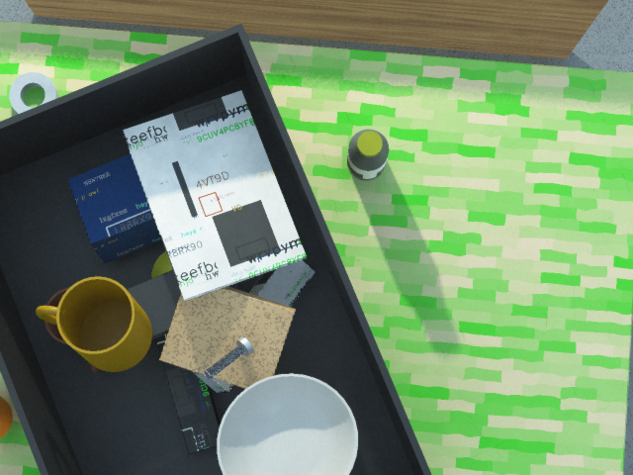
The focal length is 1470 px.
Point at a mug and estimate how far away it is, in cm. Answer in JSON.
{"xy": [102, 324], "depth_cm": 173.3}
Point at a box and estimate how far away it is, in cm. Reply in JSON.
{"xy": [220, 331], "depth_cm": 172.1}
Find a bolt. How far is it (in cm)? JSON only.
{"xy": [230, 357], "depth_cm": 169.5}
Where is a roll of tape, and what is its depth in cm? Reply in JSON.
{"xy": [26, 84], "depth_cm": 188.2}
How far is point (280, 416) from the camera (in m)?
1.732
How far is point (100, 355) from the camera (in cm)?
162.7
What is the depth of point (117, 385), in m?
1.854
